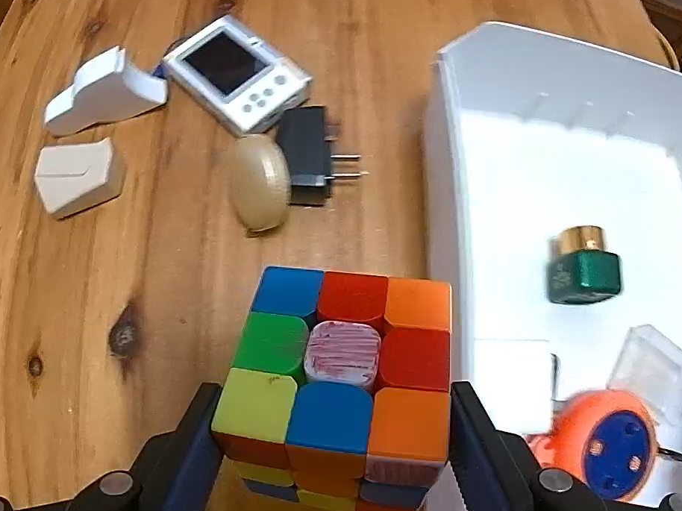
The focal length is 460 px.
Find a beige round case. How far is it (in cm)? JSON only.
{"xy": [260, 183], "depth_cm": 23.1}
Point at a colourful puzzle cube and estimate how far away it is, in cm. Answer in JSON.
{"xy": [342, 366], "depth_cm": 10.7}
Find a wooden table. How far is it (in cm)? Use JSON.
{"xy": [150, 0], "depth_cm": 31.2}
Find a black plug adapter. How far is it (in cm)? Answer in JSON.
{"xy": [307, 154], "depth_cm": 25.7}
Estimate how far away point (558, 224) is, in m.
0.277
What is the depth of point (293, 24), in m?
0.308
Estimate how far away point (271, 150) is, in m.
0.230
